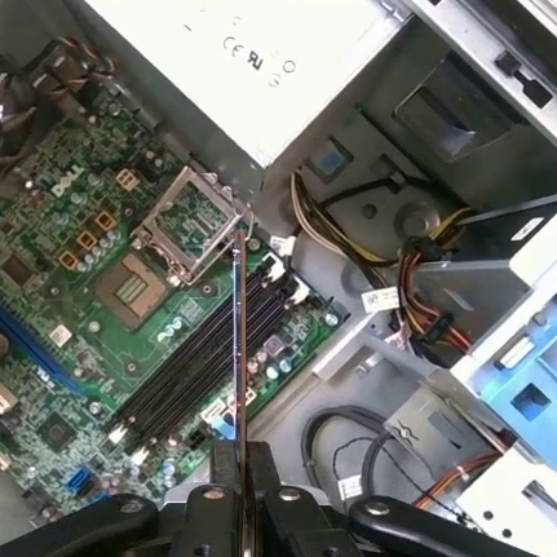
To pick up the processor chip located at (131, 291), how wide is it across? No need to be exact.
Answer: Approximately 41 millimetres
How far apart are the blue drive bracket located at (556, 398) and the motherboard located at (70, 330) in real space, point to point? No need to be exact.
Answer: Approximately 280 millimetres
I'd like to know which is nearer the camera: the processor chip located at (131, 291) or the blue drive bracket located at (556, 398).
Answer: The blue drive bracket
